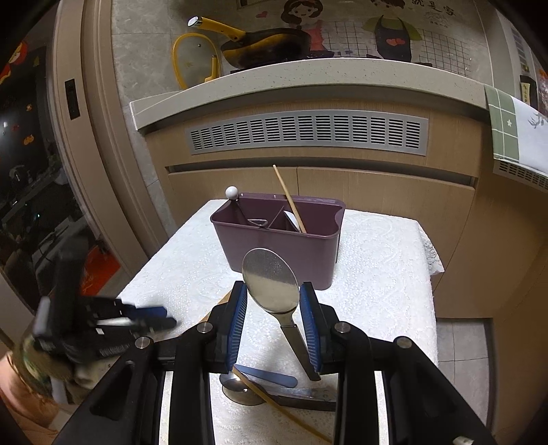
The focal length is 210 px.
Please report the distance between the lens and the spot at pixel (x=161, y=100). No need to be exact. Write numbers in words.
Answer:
twenty-two inches
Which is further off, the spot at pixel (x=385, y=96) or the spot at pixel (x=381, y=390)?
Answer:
the spot at pixel (x=385, y=96)
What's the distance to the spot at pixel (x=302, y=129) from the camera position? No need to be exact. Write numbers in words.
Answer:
sixteen inches
